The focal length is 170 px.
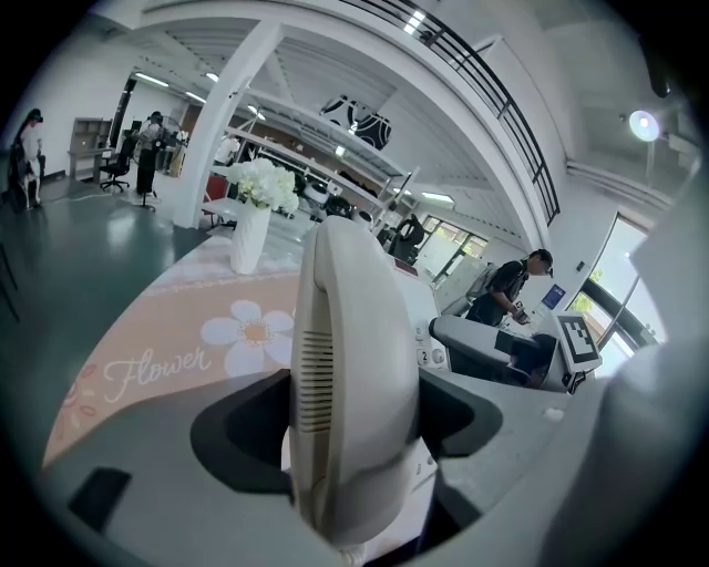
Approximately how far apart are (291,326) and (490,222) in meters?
4.820

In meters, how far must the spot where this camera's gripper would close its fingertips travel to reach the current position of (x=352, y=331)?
0.053

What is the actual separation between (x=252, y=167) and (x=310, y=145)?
6502 mm

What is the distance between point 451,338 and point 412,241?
36.50 inches

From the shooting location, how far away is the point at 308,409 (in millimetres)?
76

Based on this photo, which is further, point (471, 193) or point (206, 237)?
point (471, 193)

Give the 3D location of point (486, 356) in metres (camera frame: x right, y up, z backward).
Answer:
(0.102, -0.054, -0.101)

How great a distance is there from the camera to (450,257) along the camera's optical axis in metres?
4.407

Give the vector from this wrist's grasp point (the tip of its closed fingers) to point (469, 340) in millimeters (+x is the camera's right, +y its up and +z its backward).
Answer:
(86, 9, -5)

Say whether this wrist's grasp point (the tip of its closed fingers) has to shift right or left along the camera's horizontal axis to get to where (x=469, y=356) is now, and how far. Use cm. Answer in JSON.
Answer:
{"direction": "right", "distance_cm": 8.6}

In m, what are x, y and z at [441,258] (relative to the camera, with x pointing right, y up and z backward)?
(2.678, 0.805, -4.630)

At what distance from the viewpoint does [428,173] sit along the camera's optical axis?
3148mm

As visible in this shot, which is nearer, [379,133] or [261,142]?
[261,142]

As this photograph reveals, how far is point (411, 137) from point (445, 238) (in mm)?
3207

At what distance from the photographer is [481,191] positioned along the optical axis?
2132 mm

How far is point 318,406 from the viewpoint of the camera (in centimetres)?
7.8

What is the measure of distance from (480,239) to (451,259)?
963mm

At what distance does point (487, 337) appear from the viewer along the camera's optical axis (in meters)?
0.108

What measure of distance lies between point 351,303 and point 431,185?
449.6 cm

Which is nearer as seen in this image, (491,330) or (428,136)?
(491,330)

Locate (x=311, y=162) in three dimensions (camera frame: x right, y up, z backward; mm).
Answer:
(-373, 1152, -1335)

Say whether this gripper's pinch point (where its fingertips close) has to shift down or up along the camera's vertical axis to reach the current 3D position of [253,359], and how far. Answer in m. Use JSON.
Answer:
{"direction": "down", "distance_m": 0.067}

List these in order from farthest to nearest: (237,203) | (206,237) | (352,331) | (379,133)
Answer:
(237,203) > (206,237) > (379,133) > (352,331)

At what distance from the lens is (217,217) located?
1.958 metres

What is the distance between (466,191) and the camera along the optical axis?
8.989ft

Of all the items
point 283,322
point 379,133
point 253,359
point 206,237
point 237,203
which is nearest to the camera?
point 253,359

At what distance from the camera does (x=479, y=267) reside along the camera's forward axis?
3.141 metres
